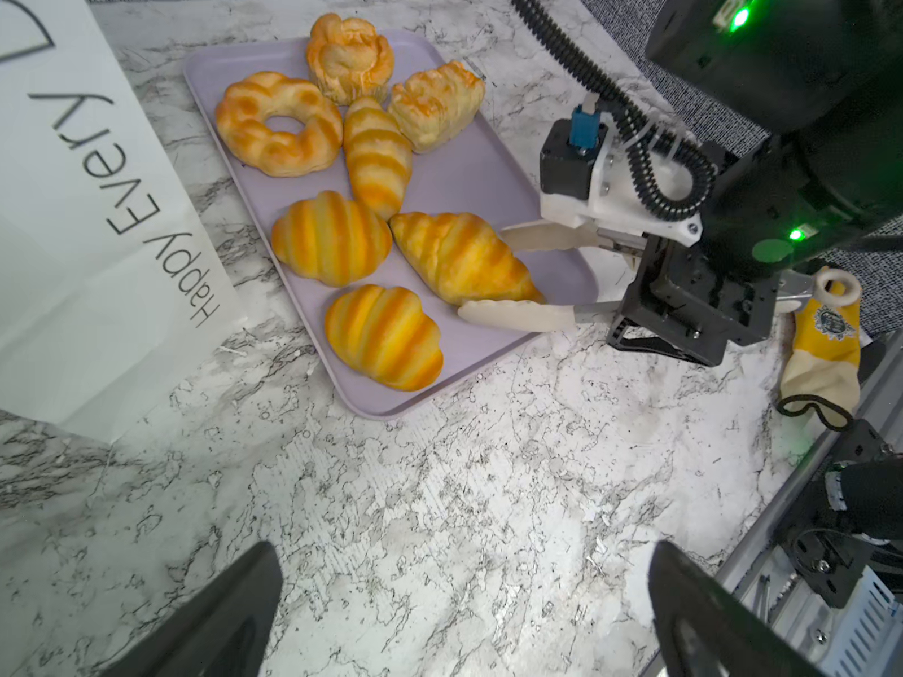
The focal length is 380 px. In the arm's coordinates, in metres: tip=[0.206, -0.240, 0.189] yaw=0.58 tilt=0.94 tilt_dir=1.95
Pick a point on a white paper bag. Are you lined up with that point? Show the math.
White paper bag: at (20, 204)
Spot straight below the gripper: (383, 548)
Offset right in the picture ≈ -0.140 m
Offset up in the picture ≈ 0.097 m
Picture right, in the arm's axes = (cos(yaw), sin(yaw)) = (cos(0.58), sin(0.58)) = (0.836, 0.548)
Picture up, in the arm's axes = (-sin(yaw), cos(yaw)) = (-0.548, 0.836)
Move = offset right × picture right + offset up × picture up = -0.140 × (0.836, 0.548) + 0.097 × (-0.548, 0.836) = (-0.170, 0.004) m
Goal = tip + move = (0.206, -0.240) + (-0.170, 0.004) = (0.036, -0.236) m
Length of the move = √((-0.170)² + 0.004²) = 0.170 m
Lined up (within 0.02 m)? 0.170 ≥ 0.02, so no
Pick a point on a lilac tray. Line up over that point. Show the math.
Lilac tray: at (488, 176)
Spot straight below the gripper: (383, 548)
Offset right in the picture ≈ 0.083 m
Offset up in the picture ≈ 0.335 m
Picture right, in the arm's axes = (cos(yaw), sin(yaw)) = (cos(0.58), sin(0.58)) = (0.836, 0.548)
Picture up, in the arm's axes = (-sin(yaw), cos(yaw)) = (-0.548, 0.836)
Move = offset right × picture right + offset up × picture up = 0.083 × (0.836, 0.548) + 0.335 × (-0.548, 0.836) = (-0.114, 0.326) m
Goal = tip + move = (0.206, -0.240) + (-0.114, 0.326) = (0.092, 0.086) m
Length of the move = √((-0.114)² + 0.326²) = 0.345 m
Lined up before moving (within 0.02 m)? 0.345 ≥ 0.02, so no
